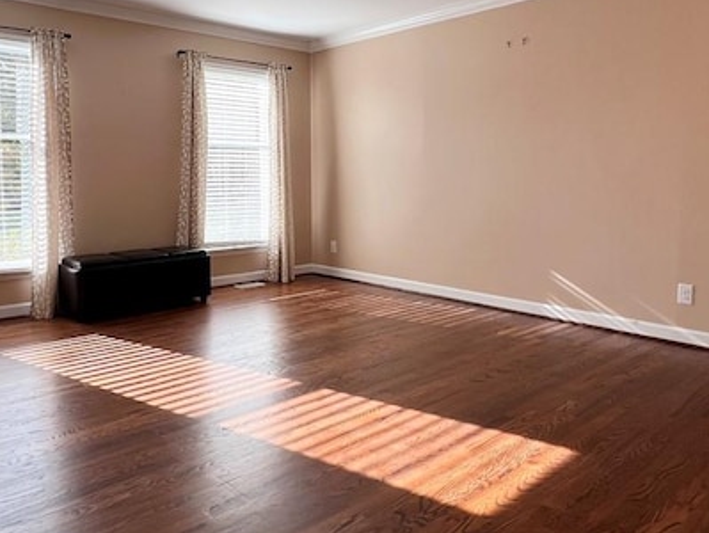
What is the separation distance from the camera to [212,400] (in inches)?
127

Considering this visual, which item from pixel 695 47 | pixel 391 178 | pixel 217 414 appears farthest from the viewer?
pixel 391 178

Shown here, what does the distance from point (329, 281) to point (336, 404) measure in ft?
11.7

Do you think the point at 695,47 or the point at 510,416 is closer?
the point at 510,416

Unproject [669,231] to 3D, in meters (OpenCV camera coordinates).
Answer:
(2.14, -0.25, 4.24)

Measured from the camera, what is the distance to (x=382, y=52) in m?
5.98

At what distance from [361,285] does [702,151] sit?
11.3 feet

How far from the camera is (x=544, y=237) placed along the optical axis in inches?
195

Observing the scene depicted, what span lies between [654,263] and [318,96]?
3.93 metres

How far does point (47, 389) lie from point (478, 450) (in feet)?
7.48

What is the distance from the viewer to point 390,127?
6041 millimetres

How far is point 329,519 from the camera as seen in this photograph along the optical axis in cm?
216

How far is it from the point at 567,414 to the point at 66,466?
2.25 m

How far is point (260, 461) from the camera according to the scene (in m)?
2.57

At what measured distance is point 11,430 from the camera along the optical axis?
9.28 ft

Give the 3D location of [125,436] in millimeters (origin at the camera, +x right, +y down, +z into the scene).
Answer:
(-1016, 743, 2779)

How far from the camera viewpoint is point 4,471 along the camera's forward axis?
2.45 meters

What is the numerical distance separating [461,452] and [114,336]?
2869mm

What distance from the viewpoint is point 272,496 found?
2296mm

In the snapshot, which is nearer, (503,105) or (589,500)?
(589,500)

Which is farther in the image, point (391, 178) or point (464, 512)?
point (391, 178)

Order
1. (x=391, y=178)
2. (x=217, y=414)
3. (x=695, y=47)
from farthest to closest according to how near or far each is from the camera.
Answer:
(x=391, y=178), (x=695, y=47), (x=217, y=414)

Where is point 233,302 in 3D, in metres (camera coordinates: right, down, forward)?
(-1.10, 0.32, 5.63)
